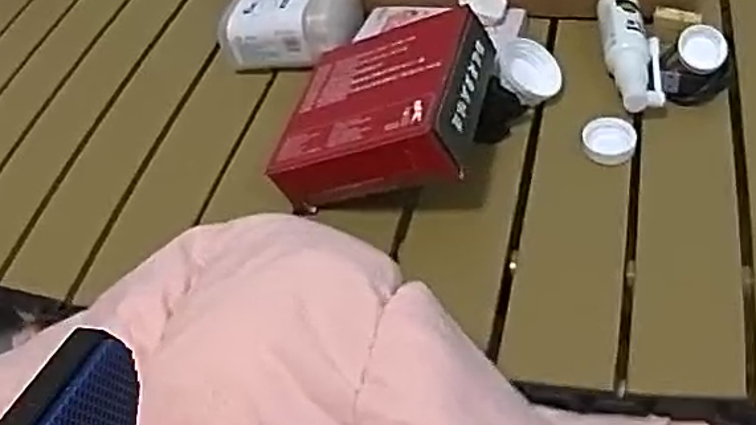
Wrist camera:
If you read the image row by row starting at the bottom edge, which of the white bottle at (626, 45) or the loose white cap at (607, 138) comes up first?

The loose white cap

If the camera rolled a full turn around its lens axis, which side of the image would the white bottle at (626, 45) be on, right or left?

Right

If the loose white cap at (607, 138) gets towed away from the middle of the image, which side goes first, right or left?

Right

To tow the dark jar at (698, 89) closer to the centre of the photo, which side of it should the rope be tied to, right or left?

Left

